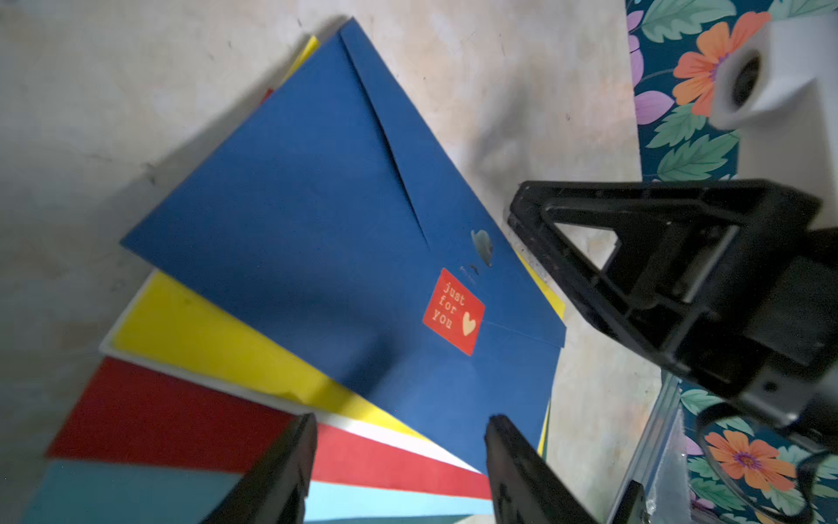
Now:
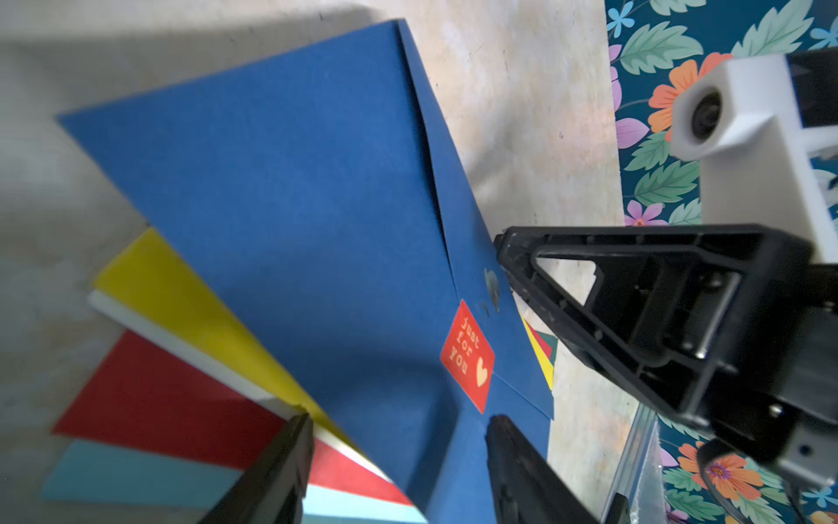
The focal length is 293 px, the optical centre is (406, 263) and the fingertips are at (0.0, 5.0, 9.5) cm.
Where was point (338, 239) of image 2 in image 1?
[322, 241]
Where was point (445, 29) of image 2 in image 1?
[433, 19]
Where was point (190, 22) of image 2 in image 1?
[172, 42]
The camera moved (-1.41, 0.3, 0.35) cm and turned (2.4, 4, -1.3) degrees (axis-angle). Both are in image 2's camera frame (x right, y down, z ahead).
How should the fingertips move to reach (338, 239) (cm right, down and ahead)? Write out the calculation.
Match in image 1: (322, 241)
Lens distortion: small
Corrected for the turn = (322, 241) rotated by (-2.4, -4, 1.3) degrees = (300, 251)
Shift in x = 300 - 338 = -38 px
Pixels from centre = 300 - 406 = -106 px
Depth = (focal length * move right - pixels from centre * move ahead) / shift = (293 * (-1.41) - (-106) * 0.35) / (-38) = (-413.13 - (-37.1)) / (-38) = -376.03 / (-38) = 9.9 cm
Right of the camera = (x - centre x) * depth / focal length = (338 - 406) * 9.9 / 293 = -2.3 cm
Down from the camera = (y - centre y) * depth / focal length = (239 - 263) * 9.9 / 293 = -0.8 cm
From the fingertips = (right, down, depth) - fingertips = (-2.3, -0.8, 9.9) - (0.0, 5.0, 9.5) = (-2.3, -5.8, 0.4) cm
Between the fingers? no
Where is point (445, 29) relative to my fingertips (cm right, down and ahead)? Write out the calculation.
Match in image 1: (433, 19)
Lens distortion: small
Corrected for the turn = (433, 19) rotated by (-2.4, -4, 1.3) degrees = (417, 41)
Shift in x = 417 - 445 = -28 px
Pixels from centre = 417 - 406 = 11 px
Depth = (focal length * move right - pixels from centre * move ahead) / shift = (293 * (-1.41) - 11 * 0.35) / (-28) = (-413.13 - 3.85) / (-28) = -416.98 / (-28) = 14.9 cm
Right of the camera ~ 2.0 cm
Down from the camera ~ -11.2 cm
From the fingertips = (right, down, depth) - fingertips = (2.0, -11.2, 14.9) - (0.0, 5.0, 9.5) = (2.0, -16.2, 5.4) cm
Between the fingers? no
